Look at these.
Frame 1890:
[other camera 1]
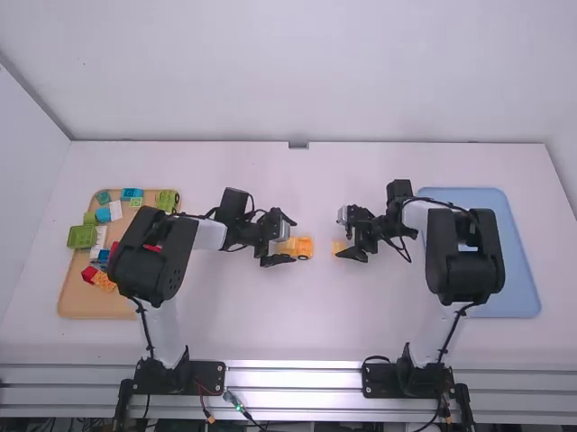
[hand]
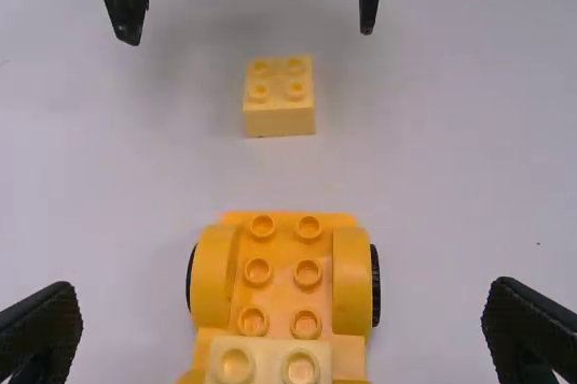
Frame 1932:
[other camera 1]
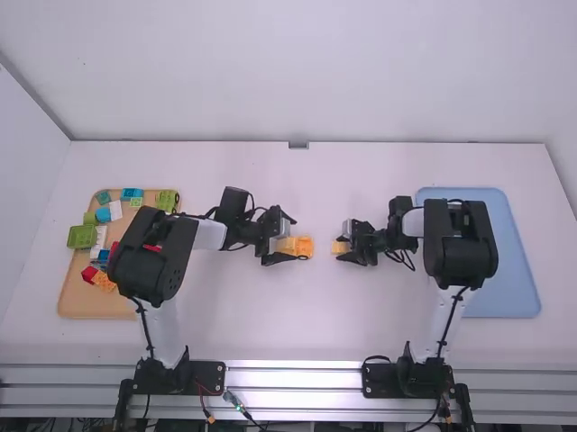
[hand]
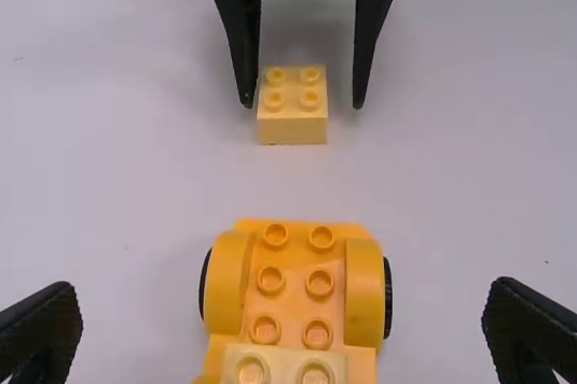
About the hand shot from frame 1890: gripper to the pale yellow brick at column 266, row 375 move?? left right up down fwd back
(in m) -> 0.004 m to the left, 0.024 m down, 0.000 m back
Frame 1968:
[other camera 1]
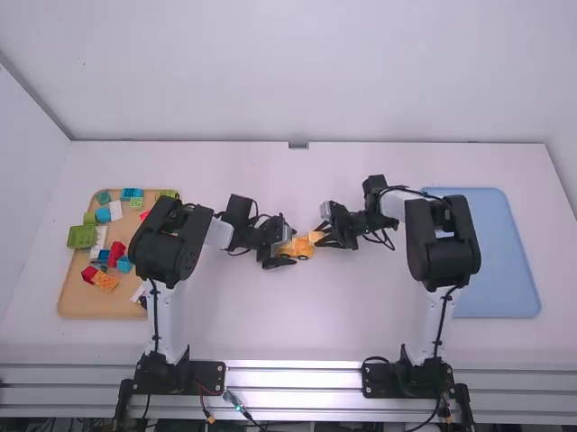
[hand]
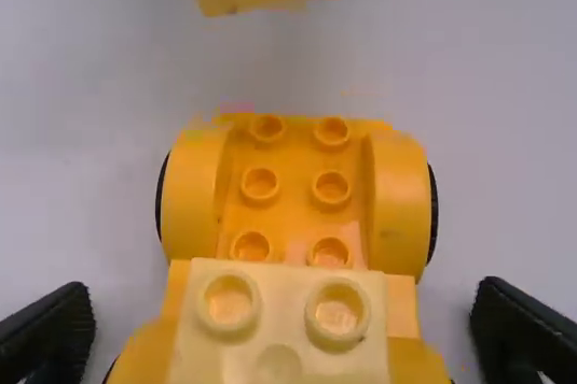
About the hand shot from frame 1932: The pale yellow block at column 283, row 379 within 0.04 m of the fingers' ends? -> yes
